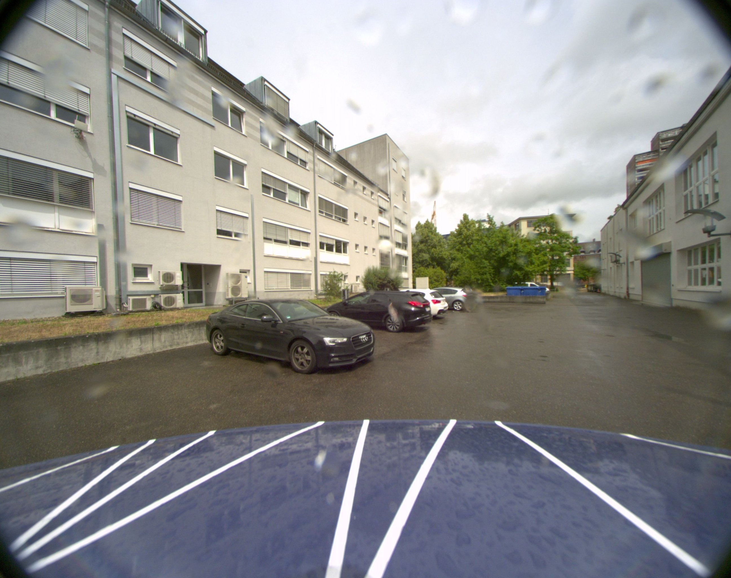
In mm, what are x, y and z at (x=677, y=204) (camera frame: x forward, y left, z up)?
(13923, -16857, 4722)

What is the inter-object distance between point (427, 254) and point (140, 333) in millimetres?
41797

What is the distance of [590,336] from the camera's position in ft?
27.0

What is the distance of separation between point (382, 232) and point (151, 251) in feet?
72.3

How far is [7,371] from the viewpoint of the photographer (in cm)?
458

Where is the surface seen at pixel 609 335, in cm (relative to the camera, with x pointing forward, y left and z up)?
(820, -775, -139)

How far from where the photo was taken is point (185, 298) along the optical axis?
13.4m

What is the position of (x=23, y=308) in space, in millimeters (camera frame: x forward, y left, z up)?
(8054, 10766, -517)

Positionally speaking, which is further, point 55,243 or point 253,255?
point 253,255

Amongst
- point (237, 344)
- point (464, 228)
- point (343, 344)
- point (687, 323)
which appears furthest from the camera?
point (464, 228)

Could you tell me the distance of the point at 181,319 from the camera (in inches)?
354

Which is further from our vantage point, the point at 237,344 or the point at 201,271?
the point at 201,271

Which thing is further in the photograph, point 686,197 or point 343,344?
point 686,197

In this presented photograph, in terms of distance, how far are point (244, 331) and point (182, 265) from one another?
929 centimetres

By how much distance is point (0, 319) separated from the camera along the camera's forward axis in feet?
25.2

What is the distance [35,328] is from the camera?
7333 mm

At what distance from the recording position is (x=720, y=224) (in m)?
10.1

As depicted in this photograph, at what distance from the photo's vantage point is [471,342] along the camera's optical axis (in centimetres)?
760

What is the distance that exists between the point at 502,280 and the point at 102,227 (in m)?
30.1

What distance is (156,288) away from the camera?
11.0 metres

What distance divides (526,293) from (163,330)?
2480 cm

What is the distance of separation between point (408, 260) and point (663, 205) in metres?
24.0

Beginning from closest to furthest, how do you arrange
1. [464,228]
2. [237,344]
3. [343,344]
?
[343,344] → [237,344] → [464,228]
